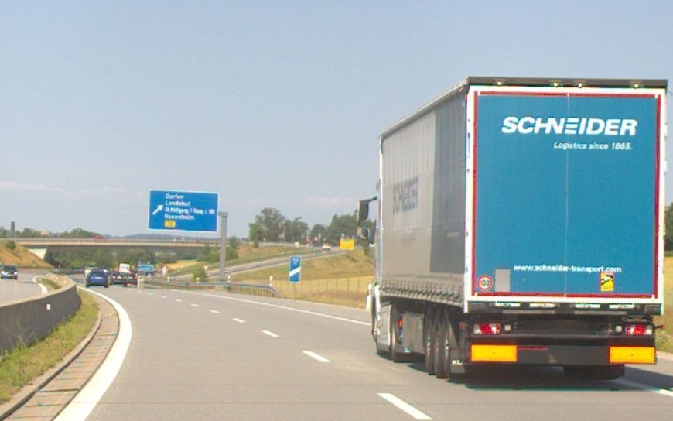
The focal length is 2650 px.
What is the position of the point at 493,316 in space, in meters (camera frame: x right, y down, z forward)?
(2.06, 1.39, 34.93)

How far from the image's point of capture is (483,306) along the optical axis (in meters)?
32.8

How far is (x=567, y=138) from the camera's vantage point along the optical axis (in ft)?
107

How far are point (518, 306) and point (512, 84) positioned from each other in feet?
8.85

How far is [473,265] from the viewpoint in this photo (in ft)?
116

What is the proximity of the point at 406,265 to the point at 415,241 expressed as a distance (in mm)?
1686

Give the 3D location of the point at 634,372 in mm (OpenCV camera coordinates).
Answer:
(3908, 2110, 34862)

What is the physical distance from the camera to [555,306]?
107 feet

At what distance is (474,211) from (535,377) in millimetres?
3286

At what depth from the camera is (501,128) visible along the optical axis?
32.4m

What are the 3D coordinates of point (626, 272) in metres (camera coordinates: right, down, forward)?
(3.56, 0.75, 32.72)

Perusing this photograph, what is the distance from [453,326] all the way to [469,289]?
132 inches

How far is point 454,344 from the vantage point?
38539mm

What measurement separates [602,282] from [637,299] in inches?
19.7

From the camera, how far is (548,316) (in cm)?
3268

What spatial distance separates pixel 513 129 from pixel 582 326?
2.62 metres

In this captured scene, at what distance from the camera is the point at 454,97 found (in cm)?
3809

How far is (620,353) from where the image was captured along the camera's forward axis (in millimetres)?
32761
